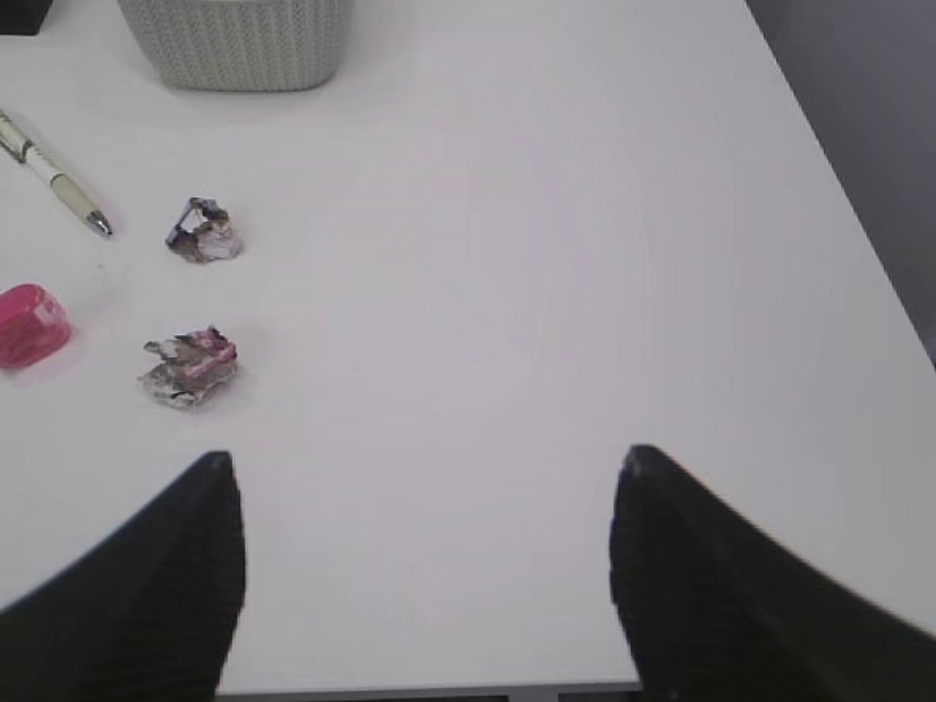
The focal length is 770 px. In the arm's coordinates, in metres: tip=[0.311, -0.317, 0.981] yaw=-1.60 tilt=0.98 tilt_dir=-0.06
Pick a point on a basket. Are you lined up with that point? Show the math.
Basket: at (233, 26)
Where the gripper would land, going straight down: (394, 669)
Error right in the image ≈ -0.098 m
Error up in the image ≈ 0.355 m
Image right, in the arm's axes = (cos(yaw), sin(yaw)) = (cos(-1.60), sin(-1.60)) = (-0.029, -1.000)
Image up, in the arm's axes = (-sin(yaw), cos(yaw)) = (1.000, -0.029)
Move = error right · image right + error up · image up = -0.098 · (-0.029, -1.000) + 0.355 · (1.000, -0.029) = (0.358, 0.088) m
Goal = tip + move = (0.311, -0.317) + (0.358, 0.088) = (0.669, -0.229) m
Distance to move = √(0.358² + 0.088²) = 0.369 m
Lined up (within 0.02 m)? 0.369 ≥ 0.02, so no
